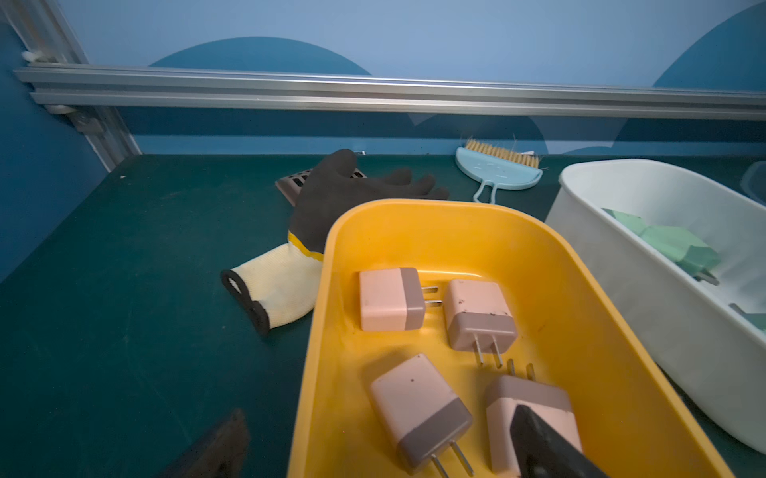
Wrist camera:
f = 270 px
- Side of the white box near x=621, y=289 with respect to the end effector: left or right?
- right
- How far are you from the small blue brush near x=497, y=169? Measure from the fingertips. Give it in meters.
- around 0.350 m
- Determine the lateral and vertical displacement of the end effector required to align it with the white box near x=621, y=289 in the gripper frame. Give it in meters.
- 0.180 m to the right, then 0.022 m down
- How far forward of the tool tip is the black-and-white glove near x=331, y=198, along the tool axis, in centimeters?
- around 18.4 cm
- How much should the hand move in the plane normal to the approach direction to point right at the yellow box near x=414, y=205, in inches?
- 1.0 in to the right, then 1.1 in up
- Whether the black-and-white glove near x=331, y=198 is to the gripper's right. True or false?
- false
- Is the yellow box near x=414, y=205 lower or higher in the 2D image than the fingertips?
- higher
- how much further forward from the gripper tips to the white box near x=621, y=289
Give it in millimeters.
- around 104 mm
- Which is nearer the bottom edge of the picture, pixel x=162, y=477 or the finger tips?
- pixel x=162, y=477
